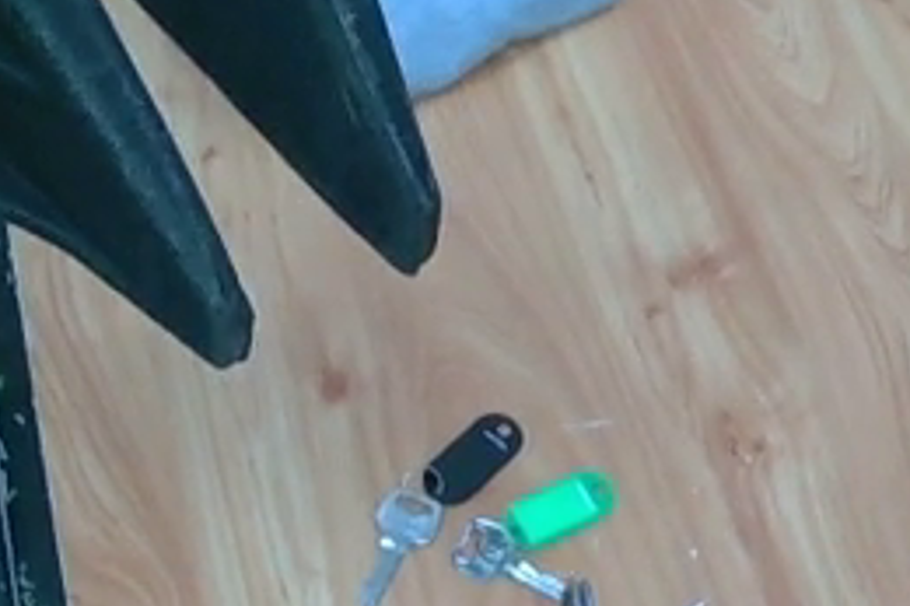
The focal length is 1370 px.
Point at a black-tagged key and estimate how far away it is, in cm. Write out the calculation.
Location: (463, 453)
Endpoints: (433, 499), (513, 420)
Size in pixels = sqrt((513 - 433)^2 + (499 - 420)^2) = 112 px
True size ≈ 4.7 cm
Distance = focal length * true size / size in pixels = 1370 * 4.7 / 112 = 57.5 cm
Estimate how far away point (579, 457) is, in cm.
56.4
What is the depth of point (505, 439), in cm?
55.8
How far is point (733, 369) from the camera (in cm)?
59.3
